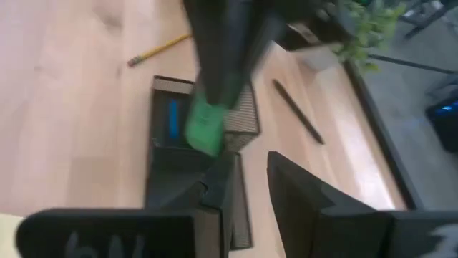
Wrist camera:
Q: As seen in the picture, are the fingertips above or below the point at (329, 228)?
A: above
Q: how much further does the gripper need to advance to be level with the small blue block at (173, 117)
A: about 190 millimetres
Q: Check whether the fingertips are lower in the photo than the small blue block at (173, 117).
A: yes
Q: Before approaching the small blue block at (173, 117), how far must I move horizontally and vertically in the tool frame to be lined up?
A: 81 millimetres left; 37 millimetres down
